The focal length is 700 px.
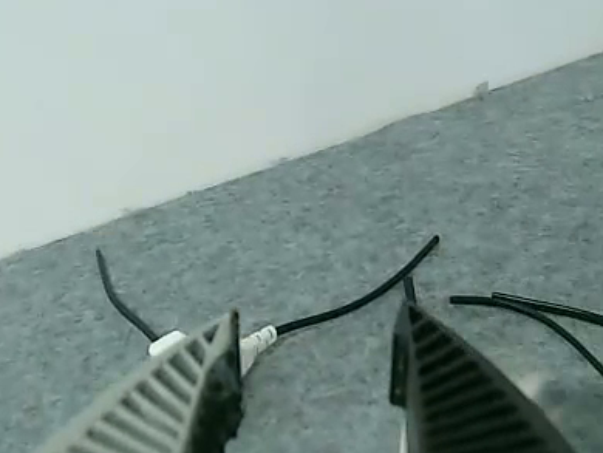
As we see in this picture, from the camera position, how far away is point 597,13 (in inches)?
24.27

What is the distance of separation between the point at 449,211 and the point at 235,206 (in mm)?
148

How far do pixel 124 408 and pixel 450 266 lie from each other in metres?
0.324

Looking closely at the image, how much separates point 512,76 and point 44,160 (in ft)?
1.281

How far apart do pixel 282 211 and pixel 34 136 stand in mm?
167

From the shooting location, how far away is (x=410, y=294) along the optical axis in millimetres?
384

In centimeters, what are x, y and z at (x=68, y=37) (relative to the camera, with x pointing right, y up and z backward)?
(-14.5, 11.8, -43.6)

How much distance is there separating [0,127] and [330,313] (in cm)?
24.0

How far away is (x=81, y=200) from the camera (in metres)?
0.482

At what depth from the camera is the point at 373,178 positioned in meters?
0.499

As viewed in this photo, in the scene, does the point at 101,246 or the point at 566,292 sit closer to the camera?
the point at 566,292

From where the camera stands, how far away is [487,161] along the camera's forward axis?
49.7 centimetres

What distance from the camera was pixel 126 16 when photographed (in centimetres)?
44.5

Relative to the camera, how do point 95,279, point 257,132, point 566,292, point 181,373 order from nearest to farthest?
1. point 181,373
2. point 566,292
3. point 95,279
4. point 257,132

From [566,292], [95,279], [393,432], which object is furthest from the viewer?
[95,279]

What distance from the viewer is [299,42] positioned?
1.653 feet

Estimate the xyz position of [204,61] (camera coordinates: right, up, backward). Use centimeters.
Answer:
(-6.7, 11.4, -47.9)

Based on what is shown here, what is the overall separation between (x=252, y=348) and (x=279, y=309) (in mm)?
49

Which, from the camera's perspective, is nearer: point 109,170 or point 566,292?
point 566,292

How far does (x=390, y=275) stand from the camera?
1.323 feet

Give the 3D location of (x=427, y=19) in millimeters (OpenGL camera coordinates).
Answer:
(99, 163, -543)

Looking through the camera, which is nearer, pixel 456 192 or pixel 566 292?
pixel 566 292

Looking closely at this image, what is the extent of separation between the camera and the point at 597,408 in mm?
305
